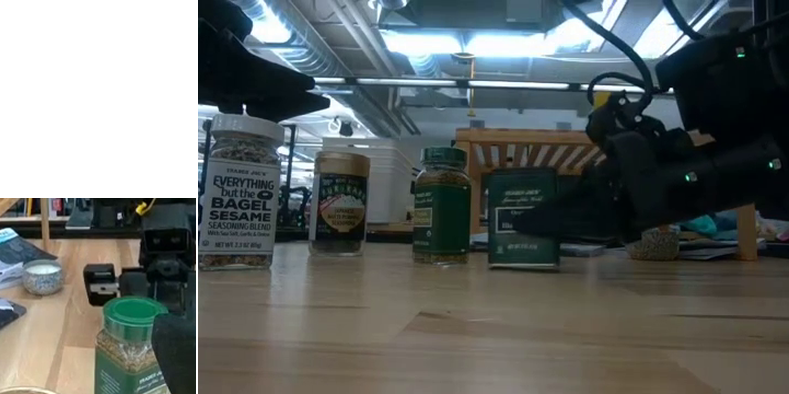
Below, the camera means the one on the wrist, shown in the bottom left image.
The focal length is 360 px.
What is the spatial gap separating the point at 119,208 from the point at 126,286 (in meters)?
0.38

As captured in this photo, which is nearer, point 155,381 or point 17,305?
point 155,381

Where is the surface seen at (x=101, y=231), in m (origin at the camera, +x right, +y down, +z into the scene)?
(0.004, -0.131, 0.748)

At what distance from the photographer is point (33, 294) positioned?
20.59 inches

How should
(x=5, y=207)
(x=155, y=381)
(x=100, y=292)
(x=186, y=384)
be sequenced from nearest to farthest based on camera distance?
(x=186, y=384) < (x=155, y=381) < (x=5, y=207) < (x=100, y=292)

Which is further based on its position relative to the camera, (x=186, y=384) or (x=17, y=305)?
(x=17, y=305)

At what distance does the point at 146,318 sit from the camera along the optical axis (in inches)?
10.36

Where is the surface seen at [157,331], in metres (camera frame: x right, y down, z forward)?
(0.017, 0.010, 0.114)

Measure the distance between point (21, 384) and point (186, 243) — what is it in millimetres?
222

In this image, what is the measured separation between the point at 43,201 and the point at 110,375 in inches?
16.00

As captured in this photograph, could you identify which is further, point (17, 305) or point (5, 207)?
point (17, 305)

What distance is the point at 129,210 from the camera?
2.479ft

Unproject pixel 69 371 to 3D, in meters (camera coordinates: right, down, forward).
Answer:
(-0.031, 0.077, 0.378)

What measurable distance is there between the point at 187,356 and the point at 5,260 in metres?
0.51

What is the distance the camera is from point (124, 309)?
272mm

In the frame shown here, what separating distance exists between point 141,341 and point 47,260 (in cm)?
32.2

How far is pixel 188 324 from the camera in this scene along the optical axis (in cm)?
10.3

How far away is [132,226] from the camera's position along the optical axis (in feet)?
2.48

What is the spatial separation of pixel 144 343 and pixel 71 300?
272 mm

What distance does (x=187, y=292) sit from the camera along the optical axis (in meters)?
0.39

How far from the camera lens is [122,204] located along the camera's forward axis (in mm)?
741

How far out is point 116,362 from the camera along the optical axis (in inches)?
10.30

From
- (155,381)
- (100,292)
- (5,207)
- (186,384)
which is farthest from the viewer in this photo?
(100,292)
